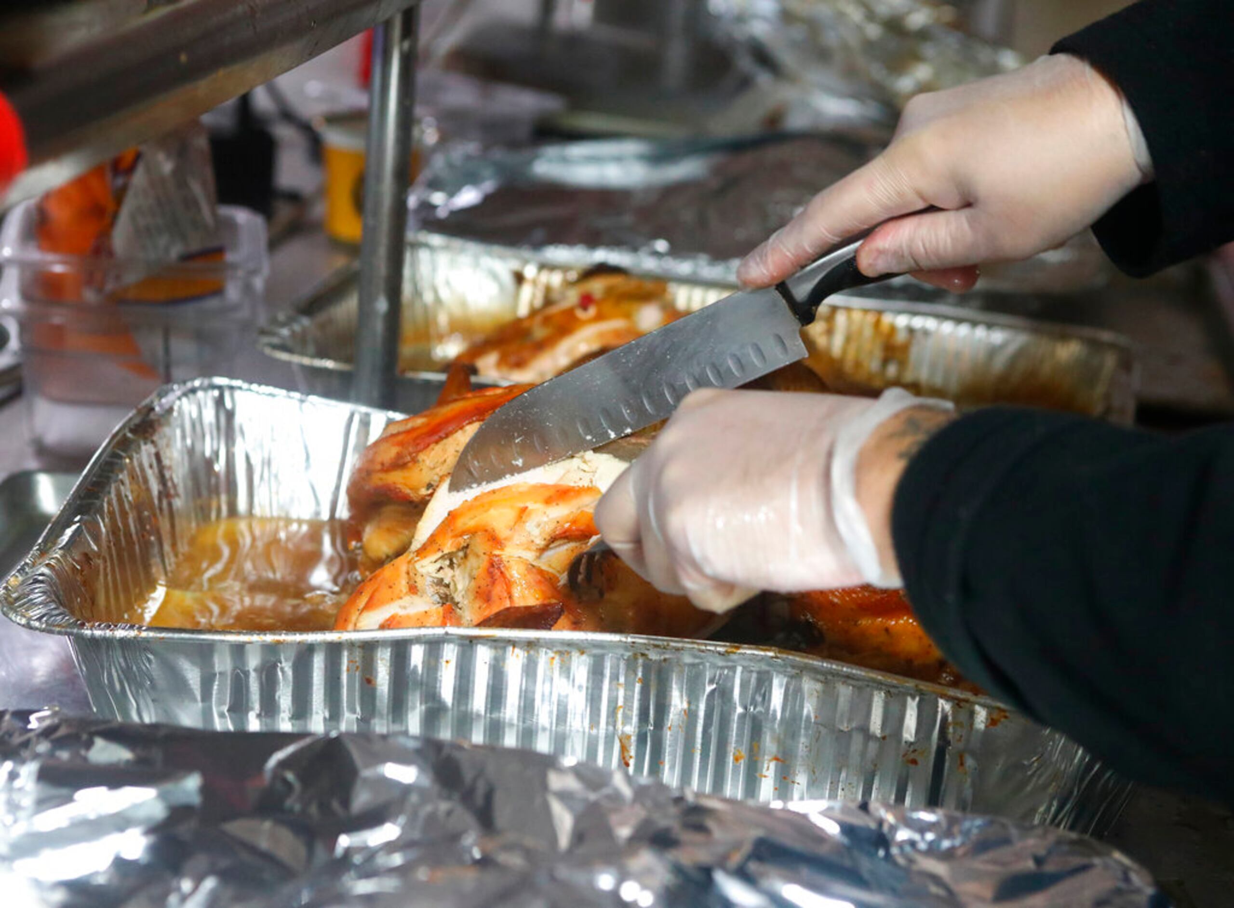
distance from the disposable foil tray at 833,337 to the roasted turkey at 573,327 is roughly 184 millimetres
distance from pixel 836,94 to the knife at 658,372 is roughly 988 millimetres
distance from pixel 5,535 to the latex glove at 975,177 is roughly 487 millimetres
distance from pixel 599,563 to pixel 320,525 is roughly 178 millimetres
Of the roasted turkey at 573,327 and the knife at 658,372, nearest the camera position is the knife.
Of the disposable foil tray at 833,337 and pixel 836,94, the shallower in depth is the disposable foil tray at 833,337.
